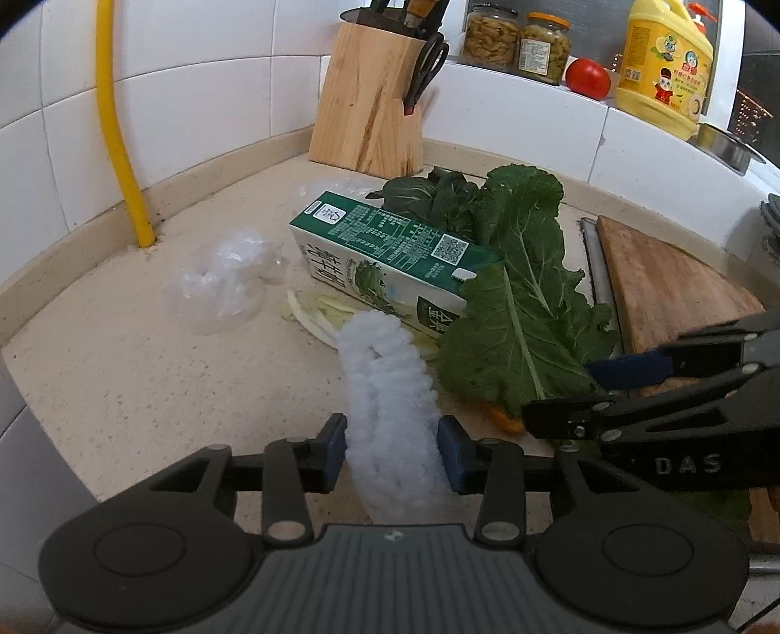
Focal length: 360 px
Given that the green-and-white rectangular paper carton at pixel [390, 254] won't move, must the worn wooden cutting board at pixel [673, 293] go left or right to reach it?
left
Is the green-and-white rectangular paper carton at pixel [390, 254] more than 1 in wide from edge to edge? (Y/N)
Y
